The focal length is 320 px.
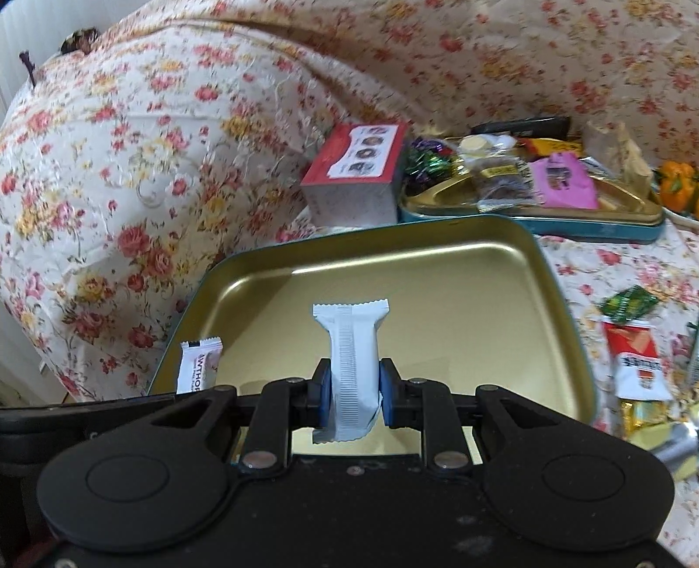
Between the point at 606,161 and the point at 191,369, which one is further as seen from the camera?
the point at 606,161

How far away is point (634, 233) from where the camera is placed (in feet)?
0.763

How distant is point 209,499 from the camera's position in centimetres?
4.2

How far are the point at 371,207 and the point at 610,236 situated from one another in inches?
9.76

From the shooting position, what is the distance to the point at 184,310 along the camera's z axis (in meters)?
0.281

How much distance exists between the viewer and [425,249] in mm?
296

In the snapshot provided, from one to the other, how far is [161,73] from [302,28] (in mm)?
185

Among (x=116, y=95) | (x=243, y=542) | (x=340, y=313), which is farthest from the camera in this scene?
(x=116, y=95)

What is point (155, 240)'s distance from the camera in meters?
0.233

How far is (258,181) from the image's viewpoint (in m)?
0.326

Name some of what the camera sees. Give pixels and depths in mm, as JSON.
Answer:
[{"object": "empty gold tin", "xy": [437, 271], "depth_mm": 280}, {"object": "white packet", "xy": [352, 350], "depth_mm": 139}]

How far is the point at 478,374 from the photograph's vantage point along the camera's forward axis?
0.205 metres

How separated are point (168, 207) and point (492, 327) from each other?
27.8cm

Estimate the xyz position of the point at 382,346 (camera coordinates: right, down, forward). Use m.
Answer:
(0.019, 0.045, 0.241)

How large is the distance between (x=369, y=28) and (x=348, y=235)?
0.264 meters

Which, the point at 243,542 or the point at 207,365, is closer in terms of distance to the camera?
the point at 243,542

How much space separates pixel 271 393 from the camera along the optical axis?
0.277ft

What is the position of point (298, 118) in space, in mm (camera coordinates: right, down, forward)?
(-72, -206, 359)
